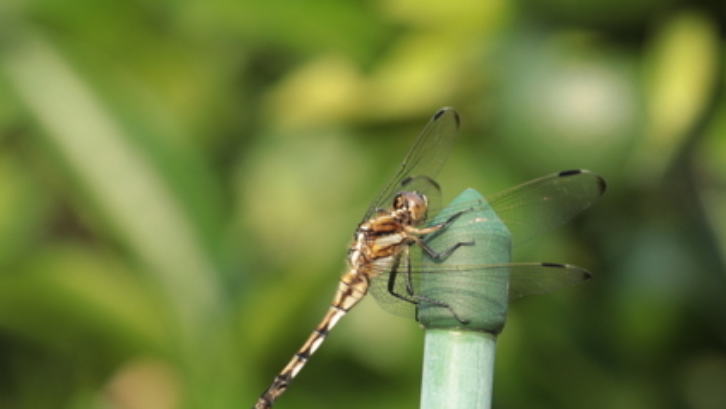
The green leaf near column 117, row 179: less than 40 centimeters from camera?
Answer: no
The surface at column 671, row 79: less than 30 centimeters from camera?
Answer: no
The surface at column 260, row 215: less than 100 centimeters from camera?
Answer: yes
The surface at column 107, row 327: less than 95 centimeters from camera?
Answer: yes
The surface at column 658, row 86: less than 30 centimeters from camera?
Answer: no
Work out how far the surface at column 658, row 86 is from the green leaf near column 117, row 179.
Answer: about 148 millimeters
